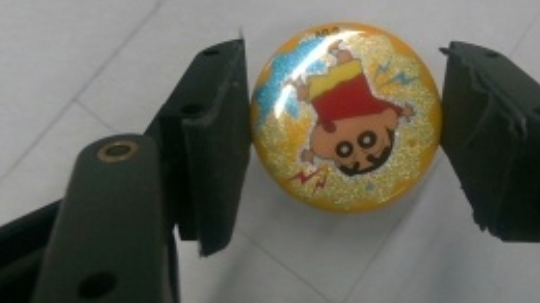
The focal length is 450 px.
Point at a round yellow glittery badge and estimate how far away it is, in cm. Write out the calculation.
Location: (343, 98)
Edge pixels: (252, 117), (439, 117)
Apparent span = 439 − 252 = 187 px
Physical span ≈ 4.0 cm
Distance from the camera = focal length × physical span / apparent span = 450 × 4.0 / 187 = 9.6 cm
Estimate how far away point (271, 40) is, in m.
0.13
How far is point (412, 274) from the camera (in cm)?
11.8
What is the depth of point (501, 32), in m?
0.14
